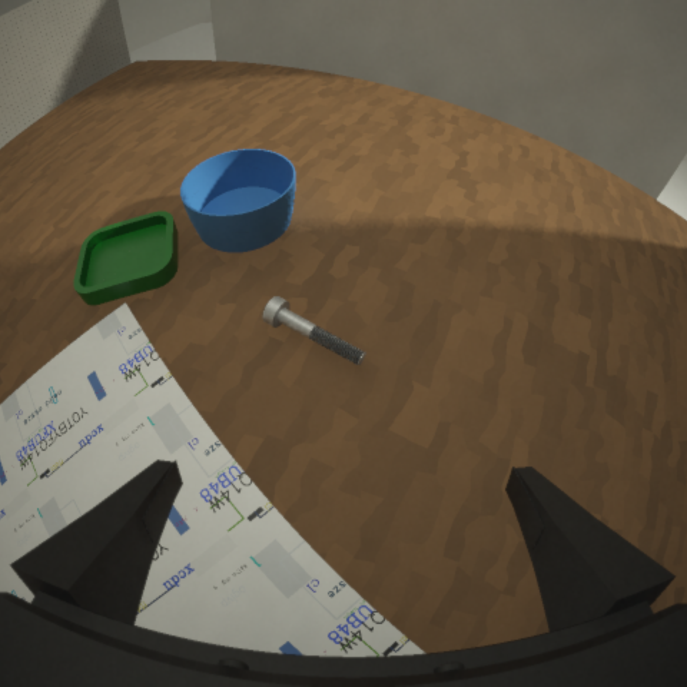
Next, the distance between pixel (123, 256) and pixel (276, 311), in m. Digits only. 0.121
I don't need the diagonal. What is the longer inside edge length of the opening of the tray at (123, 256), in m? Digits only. 0.060
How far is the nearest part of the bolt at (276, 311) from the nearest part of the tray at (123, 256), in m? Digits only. 0.070
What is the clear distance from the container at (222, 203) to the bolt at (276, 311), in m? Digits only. 0.047
